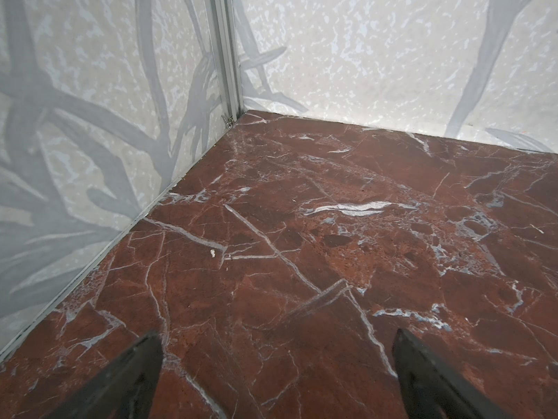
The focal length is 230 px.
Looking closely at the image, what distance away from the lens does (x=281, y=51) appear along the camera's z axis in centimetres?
39.6

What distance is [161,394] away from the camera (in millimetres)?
153

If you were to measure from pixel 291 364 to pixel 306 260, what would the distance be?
81mm

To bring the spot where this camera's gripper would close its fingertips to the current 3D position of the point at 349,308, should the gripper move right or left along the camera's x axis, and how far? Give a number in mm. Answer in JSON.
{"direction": "right", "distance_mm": 58}

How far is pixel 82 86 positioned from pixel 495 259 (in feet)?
1.403

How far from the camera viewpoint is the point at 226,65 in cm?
41.1

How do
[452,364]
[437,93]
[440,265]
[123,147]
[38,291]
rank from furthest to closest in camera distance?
[437,93], [123,147], [38,291], [440,265], [452,364]

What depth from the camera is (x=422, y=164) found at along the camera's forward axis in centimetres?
31.4

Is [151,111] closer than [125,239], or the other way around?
[125,239]

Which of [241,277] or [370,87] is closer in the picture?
[241,277]

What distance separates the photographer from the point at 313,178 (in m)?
0.299

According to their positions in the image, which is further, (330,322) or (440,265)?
(440,265)

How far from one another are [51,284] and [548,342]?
1.441ft

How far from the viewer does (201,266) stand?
0.710ft

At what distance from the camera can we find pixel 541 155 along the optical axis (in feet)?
1.049

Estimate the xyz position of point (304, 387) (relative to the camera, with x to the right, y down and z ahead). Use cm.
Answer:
(1.7, 10.9, 15.4)

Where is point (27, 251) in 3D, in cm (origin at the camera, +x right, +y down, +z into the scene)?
(-23.9, 3.8, 22.1)

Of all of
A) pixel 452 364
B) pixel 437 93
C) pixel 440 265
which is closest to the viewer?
pixel 452 364

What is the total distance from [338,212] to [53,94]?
296mm

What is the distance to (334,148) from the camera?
0.345m

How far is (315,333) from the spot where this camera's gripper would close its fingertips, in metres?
0.094

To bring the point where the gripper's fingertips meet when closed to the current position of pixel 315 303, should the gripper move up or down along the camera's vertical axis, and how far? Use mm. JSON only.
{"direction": "down", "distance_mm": 21}

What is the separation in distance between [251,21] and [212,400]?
465mm

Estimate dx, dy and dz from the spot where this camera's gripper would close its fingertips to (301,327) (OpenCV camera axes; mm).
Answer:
(18, 33, 85)

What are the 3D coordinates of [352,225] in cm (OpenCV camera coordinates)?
(7.6, 1.6, 24.6)

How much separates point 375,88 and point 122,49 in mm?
356

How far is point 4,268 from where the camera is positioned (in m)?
0.207
